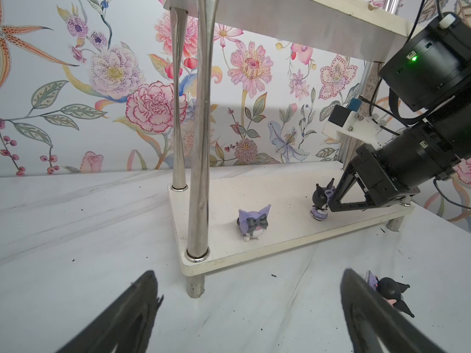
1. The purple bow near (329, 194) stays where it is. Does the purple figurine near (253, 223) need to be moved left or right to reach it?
Right.
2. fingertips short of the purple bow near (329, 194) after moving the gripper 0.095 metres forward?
Yes.
